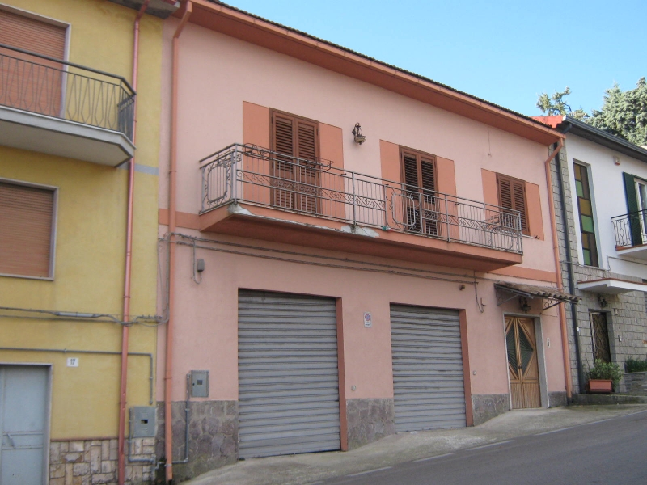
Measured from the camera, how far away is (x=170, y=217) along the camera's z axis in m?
11.8

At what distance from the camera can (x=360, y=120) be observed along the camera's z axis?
603 inches

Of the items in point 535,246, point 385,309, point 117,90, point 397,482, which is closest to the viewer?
point 397,482

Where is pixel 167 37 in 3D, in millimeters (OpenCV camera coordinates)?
(-2805, -3675, 12547)

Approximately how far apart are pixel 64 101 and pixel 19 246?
7.83ft

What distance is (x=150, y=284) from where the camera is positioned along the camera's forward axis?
37.2 feet

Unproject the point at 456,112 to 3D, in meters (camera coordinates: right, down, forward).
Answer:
(3.33, -3.25, 17.52)

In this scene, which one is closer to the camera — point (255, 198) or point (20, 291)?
point (20, 291)

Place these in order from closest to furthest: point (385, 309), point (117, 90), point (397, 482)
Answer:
point (397, 482)
point (117, 90)
point (385, 309)

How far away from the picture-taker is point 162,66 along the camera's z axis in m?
12.4

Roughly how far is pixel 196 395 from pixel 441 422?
6269 millimetres

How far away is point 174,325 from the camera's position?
11.4 m

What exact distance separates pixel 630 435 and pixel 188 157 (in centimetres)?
892

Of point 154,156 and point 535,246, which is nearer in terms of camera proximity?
point 154,156

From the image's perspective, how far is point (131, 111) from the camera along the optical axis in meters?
11.5

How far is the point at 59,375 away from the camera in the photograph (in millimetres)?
10211

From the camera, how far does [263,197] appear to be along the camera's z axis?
42.6ft

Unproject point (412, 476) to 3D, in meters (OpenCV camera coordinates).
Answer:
(1.23, 3.25, 9.71)

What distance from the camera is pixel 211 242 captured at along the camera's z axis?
40.3 ft

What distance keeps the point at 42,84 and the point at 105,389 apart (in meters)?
4.84

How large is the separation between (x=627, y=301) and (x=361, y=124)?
35.1 ft

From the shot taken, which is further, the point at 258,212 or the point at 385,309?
the point at 385,309

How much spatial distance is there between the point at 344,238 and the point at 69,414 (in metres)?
5.88
